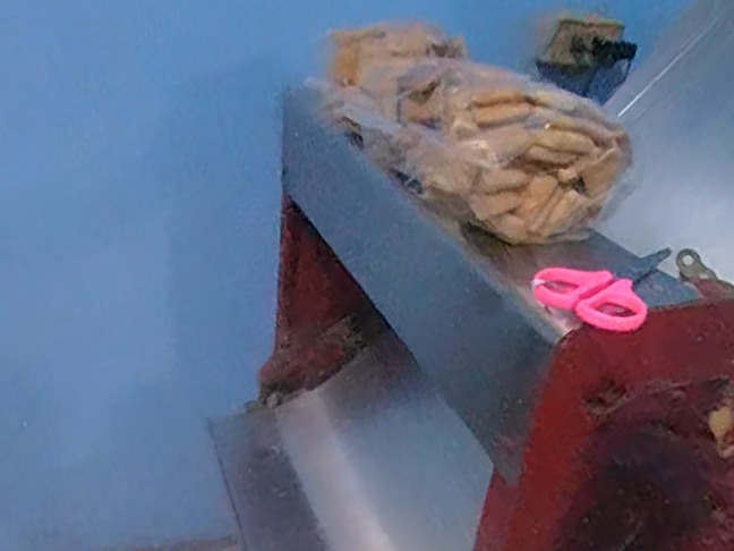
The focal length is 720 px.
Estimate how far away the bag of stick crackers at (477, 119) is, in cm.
57.2
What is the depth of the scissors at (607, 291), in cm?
45.3
